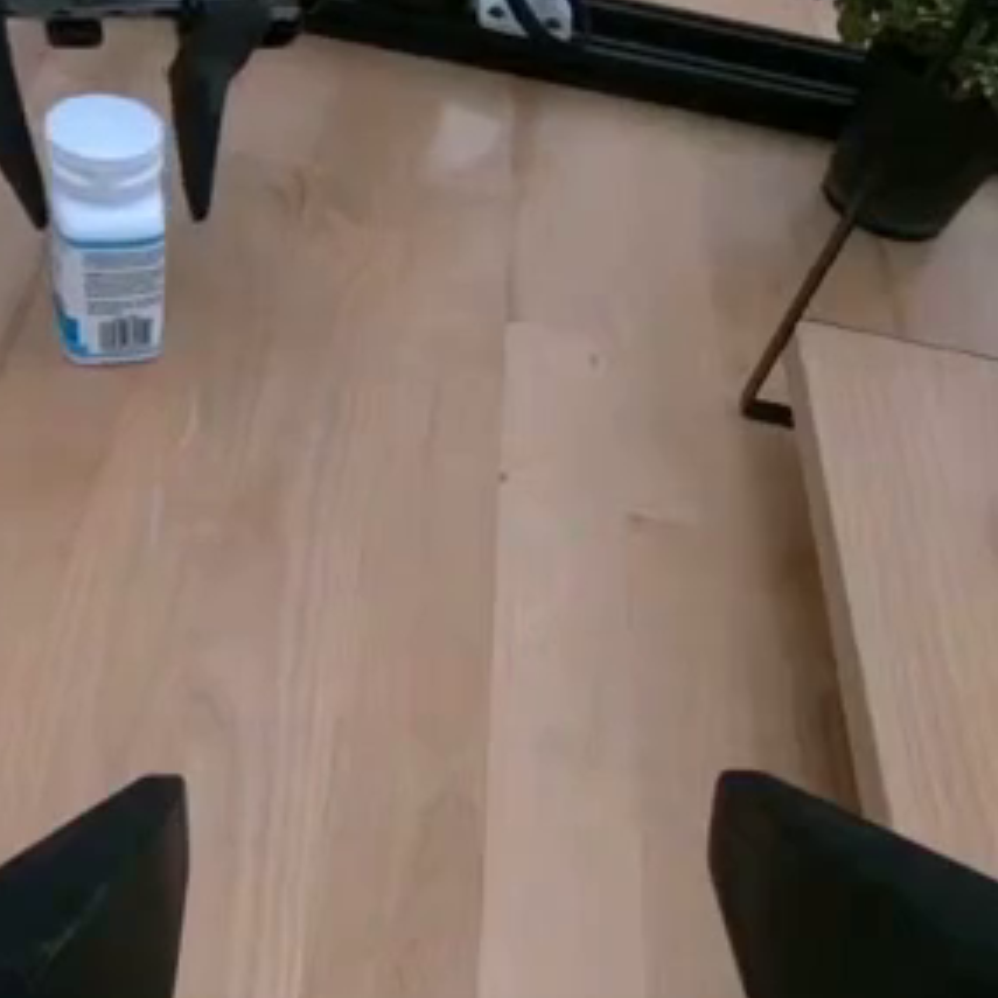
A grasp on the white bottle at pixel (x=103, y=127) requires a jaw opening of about 3.7 centimeters.
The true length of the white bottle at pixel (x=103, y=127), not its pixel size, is 9.0 centimeters.
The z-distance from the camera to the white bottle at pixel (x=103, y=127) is 37.2 centimeters.
